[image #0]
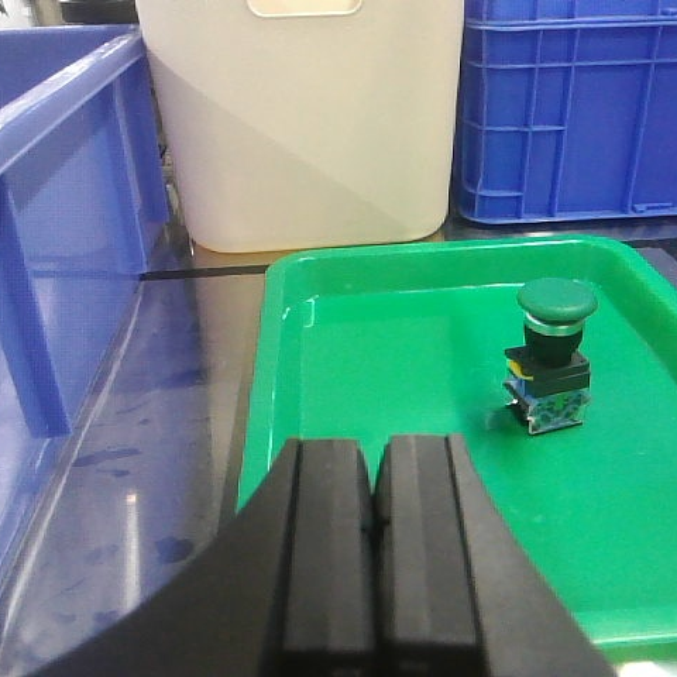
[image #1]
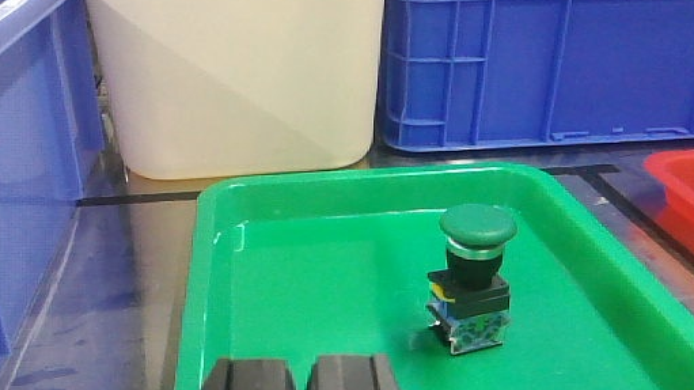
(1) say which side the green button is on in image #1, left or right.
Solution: Right
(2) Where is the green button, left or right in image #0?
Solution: Right
